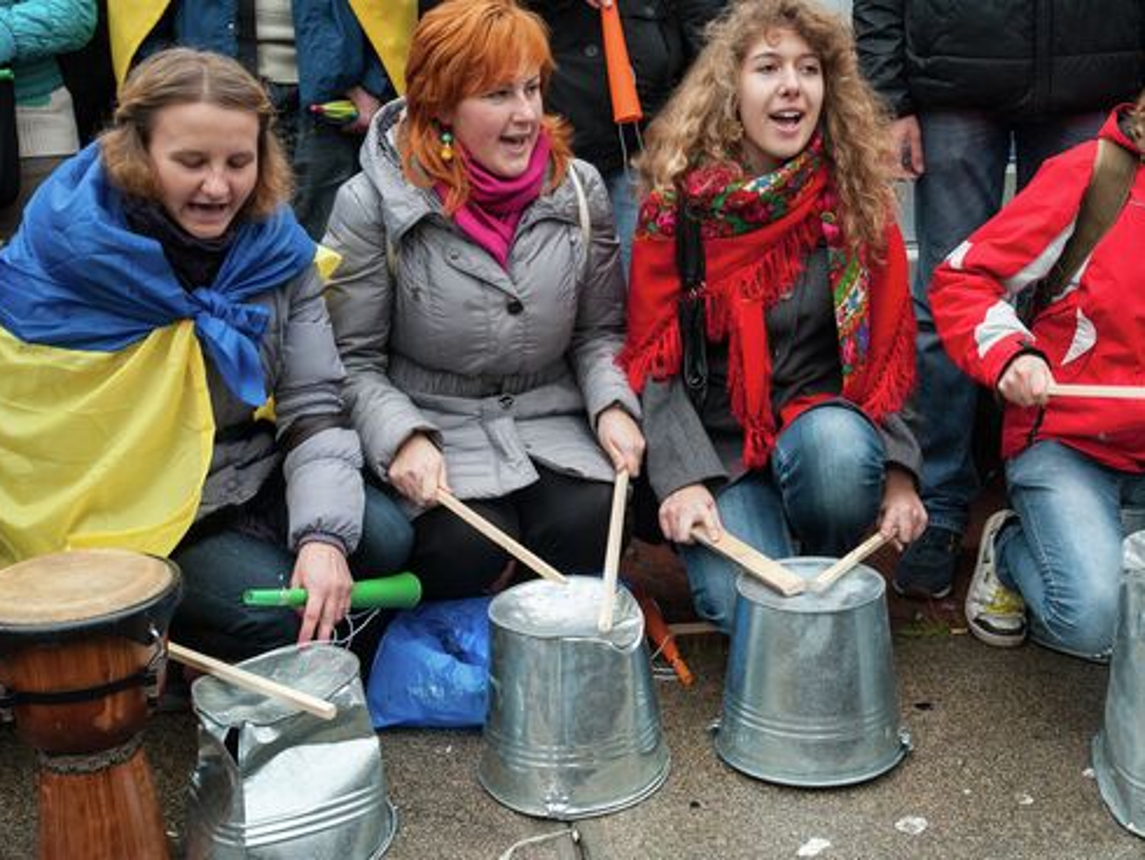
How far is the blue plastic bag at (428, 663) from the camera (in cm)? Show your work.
Opposite edges: (428, 602), (428, 728)
Physical size ~ 24.2 cm
Size in the image = 728 - 602 = 126 px
Focal length ~ 1530 px
Distance = focal length * physical size / size in the image = 1530 * 24.2 / 126 = 293.9 cm
